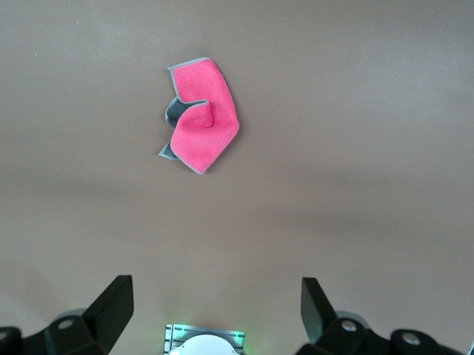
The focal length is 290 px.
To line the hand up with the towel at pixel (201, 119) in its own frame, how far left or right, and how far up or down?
It's 2.2 inches to the left and 5.0 inches up in the gripper's frame.
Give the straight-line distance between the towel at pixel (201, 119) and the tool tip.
The gap is 16.5 inches.
